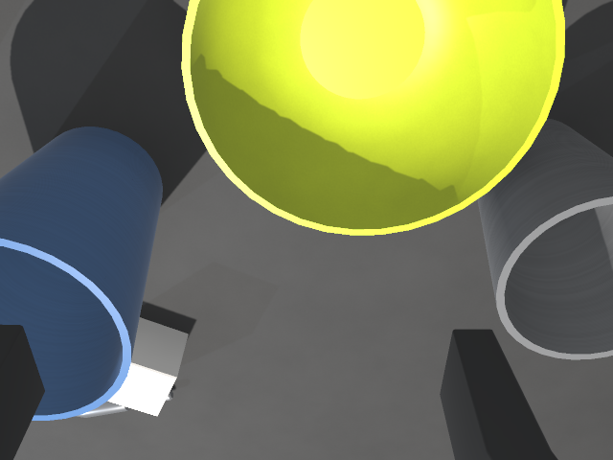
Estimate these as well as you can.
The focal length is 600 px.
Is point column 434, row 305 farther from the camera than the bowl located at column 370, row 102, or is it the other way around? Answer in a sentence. Between point column 434, row 305 and the bowl located at column 370, row 102, the greater distance from the camera belongs to point column 434, row 305.
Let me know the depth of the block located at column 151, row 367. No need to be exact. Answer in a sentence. Measured from the camera, the block located at column 151, row 367 is 13 in away.
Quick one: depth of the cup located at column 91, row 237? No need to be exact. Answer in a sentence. The estimated depth of the cup located at column 91, row 237 from the camera is 8 in.
